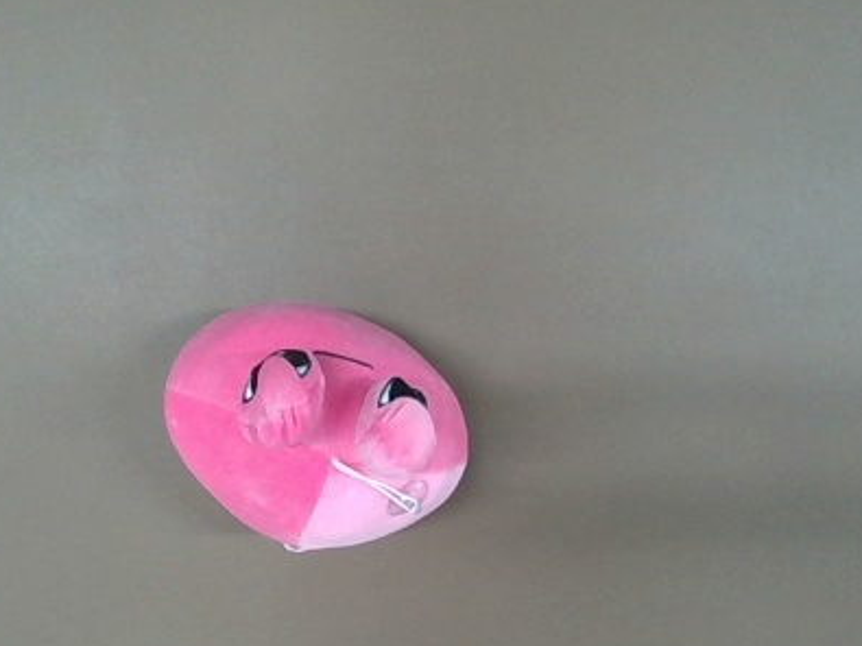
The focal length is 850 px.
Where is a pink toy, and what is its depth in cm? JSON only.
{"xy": [308, 415], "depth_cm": 45.8}
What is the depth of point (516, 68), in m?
0.583
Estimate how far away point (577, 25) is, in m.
0.581
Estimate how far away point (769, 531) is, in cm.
63.3
